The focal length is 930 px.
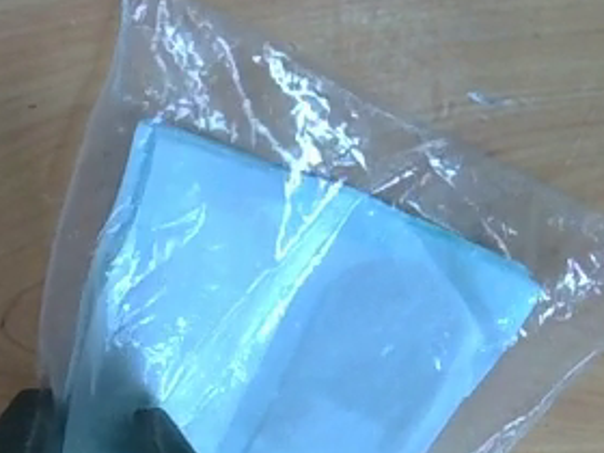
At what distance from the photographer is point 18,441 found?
11.4 cm

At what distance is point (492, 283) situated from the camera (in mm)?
154

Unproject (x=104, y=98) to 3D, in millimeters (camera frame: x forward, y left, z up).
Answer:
(135, 29, 19)

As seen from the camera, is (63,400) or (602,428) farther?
(602,428)

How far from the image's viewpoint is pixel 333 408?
0.153 m

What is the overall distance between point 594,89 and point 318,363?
2.28 inches

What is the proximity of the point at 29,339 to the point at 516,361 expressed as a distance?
8.0cm

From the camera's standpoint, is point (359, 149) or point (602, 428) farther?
point (602, 428)

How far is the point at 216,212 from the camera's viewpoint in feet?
0.459

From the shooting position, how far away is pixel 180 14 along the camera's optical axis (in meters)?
0.135

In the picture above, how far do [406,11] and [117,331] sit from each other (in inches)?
2.48

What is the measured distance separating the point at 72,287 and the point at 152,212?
1.8cm

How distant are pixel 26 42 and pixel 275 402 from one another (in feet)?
0.221

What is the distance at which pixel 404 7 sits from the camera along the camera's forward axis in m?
0.143

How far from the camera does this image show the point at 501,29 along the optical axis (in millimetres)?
147

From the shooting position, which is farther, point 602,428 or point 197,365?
point 602,428

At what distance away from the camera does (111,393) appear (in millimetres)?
143

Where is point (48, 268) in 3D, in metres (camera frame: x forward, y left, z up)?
(0.140, 0.039, -0.006)

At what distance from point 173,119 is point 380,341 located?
1.88 inches

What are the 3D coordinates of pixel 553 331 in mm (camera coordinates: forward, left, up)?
(163, -40, -18)

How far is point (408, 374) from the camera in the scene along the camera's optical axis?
0.506 feet
